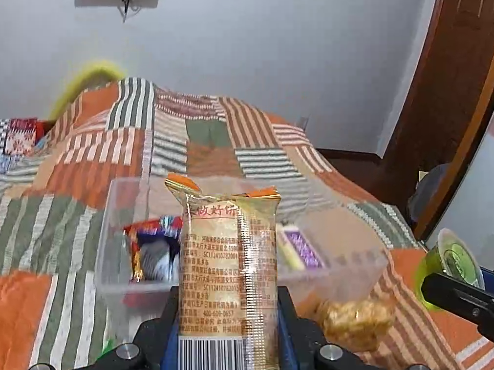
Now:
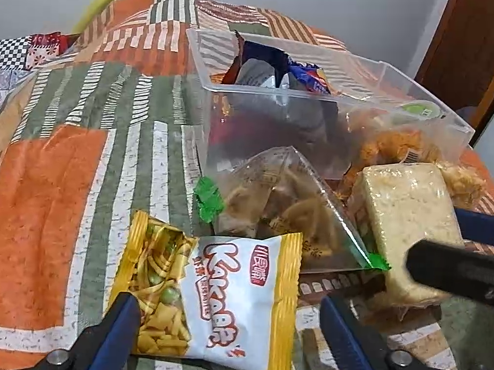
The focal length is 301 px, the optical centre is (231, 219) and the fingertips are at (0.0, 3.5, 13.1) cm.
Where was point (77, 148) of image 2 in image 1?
[28, 293]
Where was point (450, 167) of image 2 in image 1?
[349, 311]
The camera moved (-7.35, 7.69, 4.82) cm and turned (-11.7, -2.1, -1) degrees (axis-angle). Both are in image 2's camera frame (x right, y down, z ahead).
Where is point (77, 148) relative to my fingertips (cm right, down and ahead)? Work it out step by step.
Same point in image 1: (28, 293)
Lens distortion: too large to triangulate
Estimated depth ≈ 21.6 cm
Right of the camera ≈ -12.4 cm
Down from the camera ≈ -5.8 cm
From the fingertips = (right, down, depth) − fingertips = (-12.4, -5.8, 21.6) − (0.0, 3.5, 13.1) = (-12.4, -9.3, 8.5) cm
Is that point where the fingertips would close? no
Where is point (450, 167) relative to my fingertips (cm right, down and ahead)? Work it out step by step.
Same point in image 1: (349, 311)
Lens distortion: too large to triangulate
Estimated depth ≈ 20.0 cm
Right of the camera ≈ 18.3 cm
Down from the camera ≈ -4.4 cm
From the fingertips = (right, down, depth) − fingertips = (18.3, -4.4, 20.0) − (0.0, 3.5, 13.1) = (18.3, -7.9, 6.9) cm
Is that point where the fingertips would close? no
